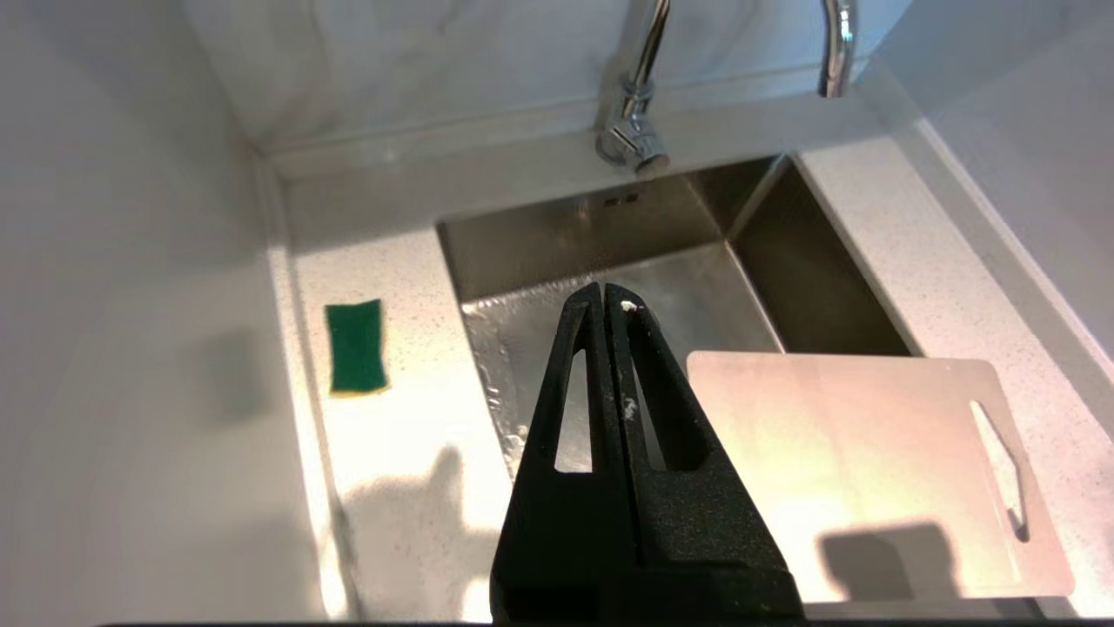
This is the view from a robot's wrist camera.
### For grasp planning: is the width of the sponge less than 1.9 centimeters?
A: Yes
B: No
B: No

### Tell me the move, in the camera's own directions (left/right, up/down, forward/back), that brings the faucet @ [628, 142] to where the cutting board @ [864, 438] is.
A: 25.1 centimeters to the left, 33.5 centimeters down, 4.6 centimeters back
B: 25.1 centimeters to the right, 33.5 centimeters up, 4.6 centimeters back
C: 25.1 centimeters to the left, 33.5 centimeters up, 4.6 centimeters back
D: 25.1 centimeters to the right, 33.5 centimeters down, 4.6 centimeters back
D: 25.1 centimeters to the right, 33.5 centimeters down, 4.6 centimeters back

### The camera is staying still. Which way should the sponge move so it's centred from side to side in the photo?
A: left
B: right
B: right

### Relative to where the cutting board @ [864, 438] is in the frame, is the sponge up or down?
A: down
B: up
B: up

